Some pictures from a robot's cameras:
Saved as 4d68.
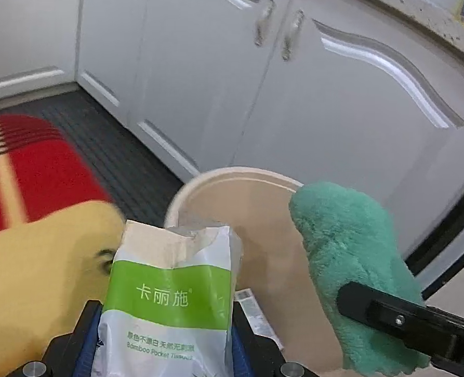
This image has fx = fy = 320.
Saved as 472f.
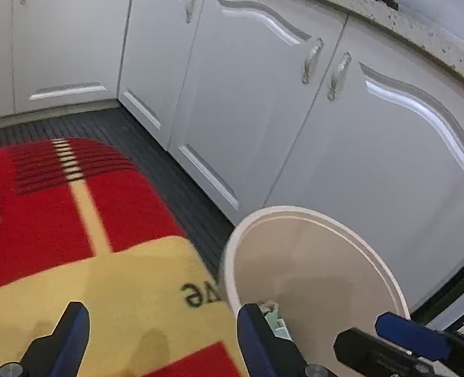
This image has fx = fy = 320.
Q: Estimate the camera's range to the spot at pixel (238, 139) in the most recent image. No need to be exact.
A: It's about 0.86 m away.
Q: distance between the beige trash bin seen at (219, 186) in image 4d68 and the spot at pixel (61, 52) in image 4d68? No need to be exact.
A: Close to 1.14 m.
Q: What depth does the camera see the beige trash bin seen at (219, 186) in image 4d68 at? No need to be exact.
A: That's 0.38 m.
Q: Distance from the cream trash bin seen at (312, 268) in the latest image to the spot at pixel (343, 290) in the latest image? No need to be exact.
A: About 0.06 m apart.
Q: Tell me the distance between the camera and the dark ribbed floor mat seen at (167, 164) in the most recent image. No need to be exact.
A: That's 1.15 m.
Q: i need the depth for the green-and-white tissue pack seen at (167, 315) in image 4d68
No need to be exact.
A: It's 0.10 m away.
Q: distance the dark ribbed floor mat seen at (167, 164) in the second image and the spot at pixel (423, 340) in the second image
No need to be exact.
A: Roughly 1.06 m in a straight line.
